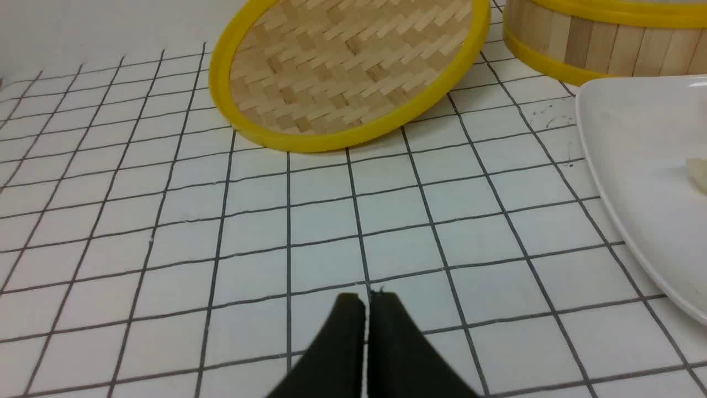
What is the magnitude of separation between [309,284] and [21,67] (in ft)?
1.514

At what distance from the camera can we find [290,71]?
43.4cm

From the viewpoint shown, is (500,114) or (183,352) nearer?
(183,352)

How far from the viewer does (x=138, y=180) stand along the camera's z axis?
0.384m

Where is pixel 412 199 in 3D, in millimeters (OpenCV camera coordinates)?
(39, -4, 339)

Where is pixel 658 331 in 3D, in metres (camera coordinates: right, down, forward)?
(0.151, 0.063, 0.250)

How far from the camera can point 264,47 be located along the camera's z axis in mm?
444

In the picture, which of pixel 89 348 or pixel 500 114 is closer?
pixel 89 348

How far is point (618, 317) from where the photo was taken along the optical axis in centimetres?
25.8

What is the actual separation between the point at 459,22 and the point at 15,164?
1.269 ft

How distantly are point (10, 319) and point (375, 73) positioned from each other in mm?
317

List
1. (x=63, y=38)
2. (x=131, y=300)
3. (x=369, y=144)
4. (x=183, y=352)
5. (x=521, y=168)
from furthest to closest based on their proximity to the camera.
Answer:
(x=63, y=38), (x=369, y=144), (x=521, y=168), (x=131, y=300), (x=183, y=352)

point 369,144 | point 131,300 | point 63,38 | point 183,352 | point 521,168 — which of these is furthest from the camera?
point 63,38

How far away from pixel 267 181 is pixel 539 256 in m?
0.195

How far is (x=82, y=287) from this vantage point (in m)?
0.310

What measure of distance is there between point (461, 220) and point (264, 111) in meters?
0.190

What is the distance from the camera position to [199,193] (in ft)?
1.202

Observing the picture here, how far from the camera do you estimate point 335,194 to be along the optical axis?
35.1 cm

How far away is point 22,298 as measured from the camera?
30.7 cm

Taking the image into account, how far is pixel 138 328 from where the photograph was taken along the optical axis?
0.283 meters

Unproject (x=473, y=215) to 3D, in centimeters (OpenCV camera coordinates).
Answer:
(7.6, 0.7, 32.2)

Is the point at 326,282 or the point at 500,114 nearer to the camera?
the point at 326,282

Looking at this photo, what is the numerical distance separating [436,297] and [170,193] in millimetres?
212
